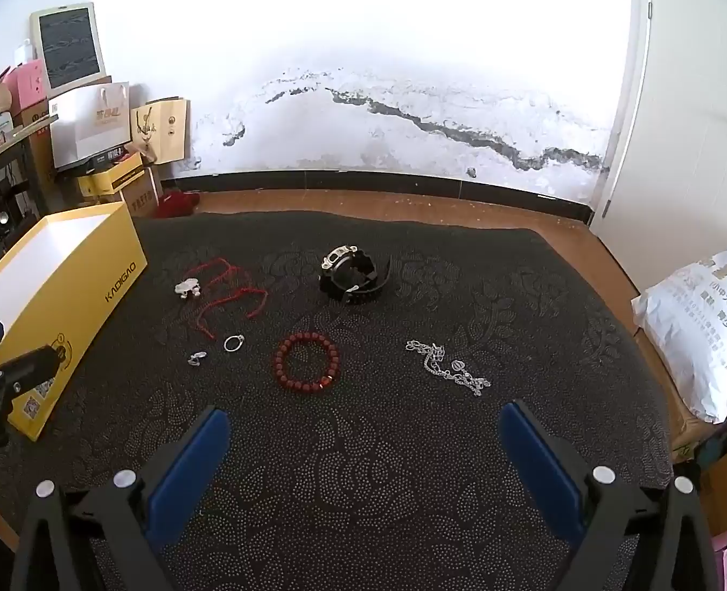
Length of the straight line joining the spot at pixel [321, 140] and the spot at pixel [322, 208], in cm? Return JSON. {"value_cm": 36.2}
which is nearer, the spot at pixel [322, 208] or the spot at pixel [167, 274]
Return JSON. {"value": "spot at pixel [167, 274]"}
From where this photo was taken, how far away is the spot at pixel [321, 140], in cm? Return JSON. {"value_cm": 149.0}
